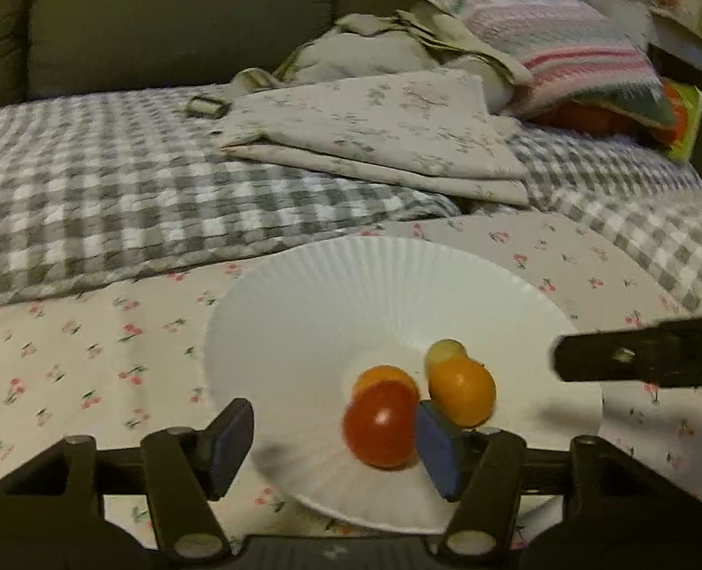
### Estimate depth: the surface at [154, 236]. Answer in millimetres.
322

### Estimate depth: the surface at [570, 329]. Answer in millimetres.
257

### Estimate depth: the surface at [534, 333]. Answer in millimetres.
269

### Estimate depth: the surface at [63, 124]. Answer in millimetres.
501

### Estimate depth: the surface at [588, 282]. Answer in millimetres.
345

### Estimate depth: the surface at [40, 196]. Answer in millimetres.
307

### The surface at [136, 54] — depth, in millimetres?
660

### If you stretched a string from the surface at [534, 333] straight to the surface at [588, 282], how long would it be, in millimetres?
117

